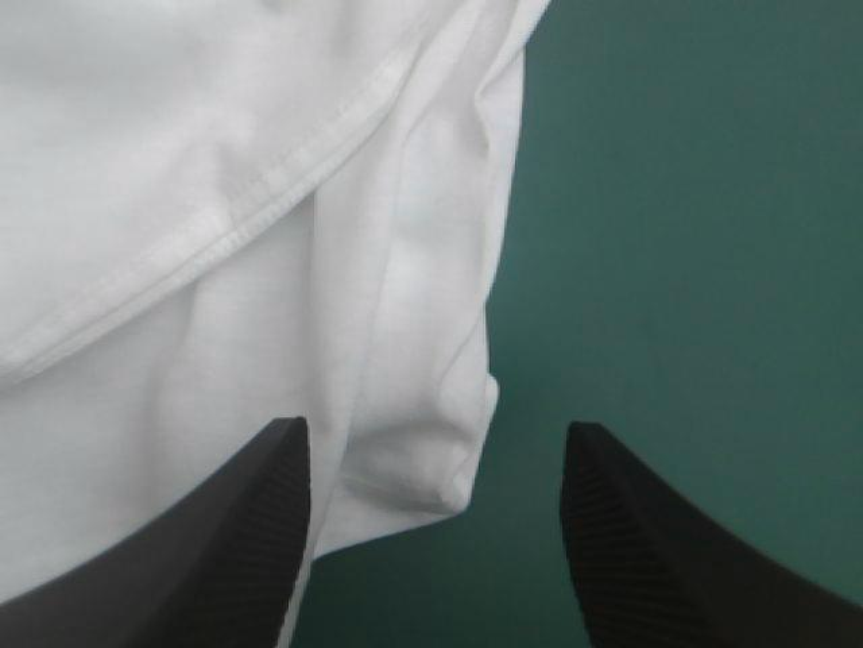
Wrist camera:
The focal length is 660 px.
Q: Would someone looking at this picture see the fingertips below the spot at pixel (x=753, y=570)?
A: No.
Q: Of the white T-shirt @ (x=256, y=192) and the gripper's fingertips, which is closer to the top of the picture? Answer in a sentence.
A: The white T-shirt @ (x=256, y=192) is nearer the top of the picture than the gripper's fingertips.
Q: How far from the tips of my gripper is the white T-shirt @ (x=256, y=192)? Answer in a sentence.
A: From the end effector fingertips to the white T-shirt @ (x=256, y=192) it is 76 millimetres.
